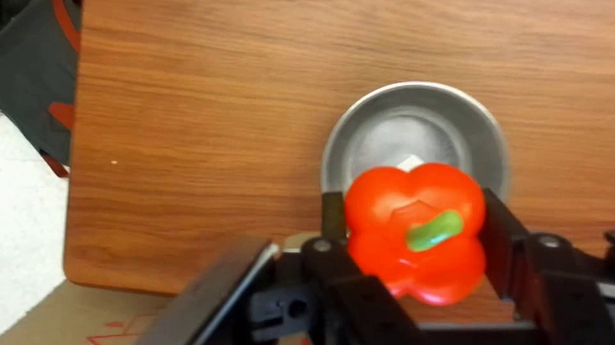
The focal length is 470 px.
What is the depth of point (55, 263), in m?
1.136
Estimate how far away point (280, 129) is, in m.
0.359
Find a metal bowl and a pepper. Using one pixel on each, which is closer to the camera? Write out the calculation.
Metal bowl: at (344, 138), depth: about 31.9 cm
Pepper: at (386, 260), depth: about 14.9 cm
Depths: 14.9 < 31.9
Closer to the camera: pepper
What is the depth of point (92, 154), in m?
0.363
